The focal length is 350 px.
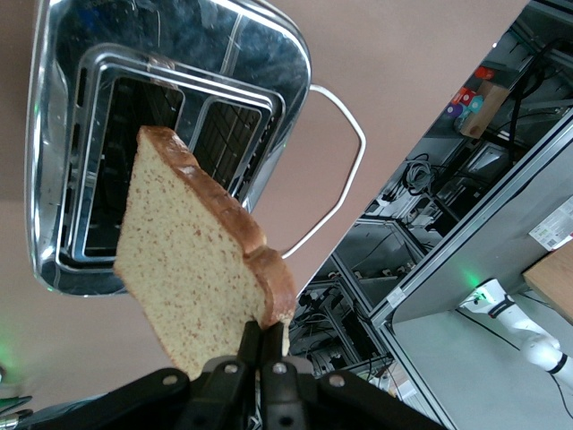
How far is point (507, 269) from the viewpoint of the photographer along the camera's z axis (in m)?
1.656

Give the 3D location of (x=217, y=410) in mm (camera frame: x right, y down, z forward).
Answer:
(-19, 51, 89)

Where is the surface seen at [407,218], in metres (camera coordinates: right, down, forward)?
(0.785, 0.012, 2.288)

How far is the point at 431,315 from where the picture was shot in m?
1.632

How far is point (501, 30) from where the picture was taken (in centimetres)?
51.9

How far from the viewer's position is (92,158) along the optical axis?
198 millimetres

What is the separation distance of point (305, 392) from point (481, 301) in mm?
1840

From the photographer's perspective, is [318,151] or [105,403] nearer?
[105,403]

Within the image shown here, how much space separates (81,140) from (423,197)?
2.161m

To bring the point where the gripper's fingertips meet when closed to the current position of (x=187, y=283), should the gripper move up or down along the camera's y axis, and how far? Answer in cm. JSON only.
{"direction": "up", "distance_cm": 2.4}

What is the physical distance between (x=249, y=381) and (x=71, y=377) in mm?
728

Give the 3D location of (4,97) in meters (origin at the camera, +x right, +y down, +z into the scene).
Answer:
(-0.256, -0.107, 0.308)

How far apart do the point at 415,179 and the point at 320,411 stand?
6.593 ft

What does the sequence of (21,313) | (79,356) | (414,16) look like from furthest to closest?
(79,356) > (21,313) > (414,16)

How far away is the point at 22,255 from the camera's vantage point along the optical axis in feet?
1.409

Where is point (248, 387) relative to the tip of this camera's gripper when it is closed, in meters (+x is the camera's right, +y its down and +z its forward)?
(-0.003, -0.001, -0.046)

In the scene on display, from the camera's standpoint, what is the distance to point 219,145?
26.9 cm

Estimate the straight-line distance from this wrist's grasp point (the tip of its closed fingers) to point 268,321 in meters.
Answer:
0.023

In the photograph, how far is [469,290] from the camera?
5.296 ft

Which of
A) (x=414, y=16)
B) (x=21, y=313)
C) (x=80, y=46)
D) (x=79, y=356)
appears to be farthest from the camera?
(x=79, y=356)

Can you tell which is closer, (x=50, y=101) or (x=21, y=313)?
(x=50, y=101)

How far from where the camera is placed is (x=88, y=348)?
2.045ft

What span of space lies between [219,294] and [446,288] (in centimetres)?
145.0

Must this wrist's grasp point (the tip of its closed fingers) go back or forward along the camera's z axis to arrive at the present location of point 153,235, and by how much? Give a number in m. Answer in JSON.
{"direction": "forward", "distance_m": 0.034}

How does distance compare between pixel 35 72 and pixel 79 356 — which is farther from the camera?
pixel 79 356

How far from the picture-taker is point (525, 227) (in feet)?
4.301

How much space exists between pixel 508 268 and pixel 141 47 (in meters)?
1.904
